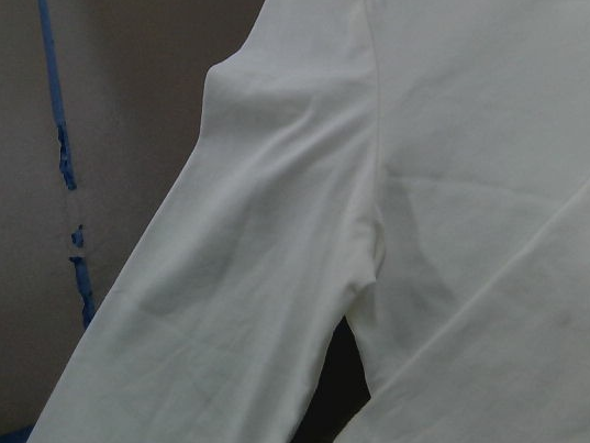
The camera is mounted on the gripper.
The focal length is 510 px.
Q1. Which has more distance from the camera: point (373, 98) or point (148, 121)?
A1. Point (148, 121)

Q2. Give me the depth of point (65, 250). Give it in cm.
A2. Approx. 33.5 cm

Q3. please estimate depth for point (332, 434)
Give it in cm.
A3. Approx. 23.9 cm

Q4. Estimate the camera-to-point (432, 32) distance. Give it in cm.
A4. Approx. 26.2 cm

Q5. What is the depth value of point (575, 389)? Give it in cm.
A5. Approx. 20.5 cm

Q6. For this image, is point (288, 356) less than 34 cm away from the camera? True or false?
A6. True

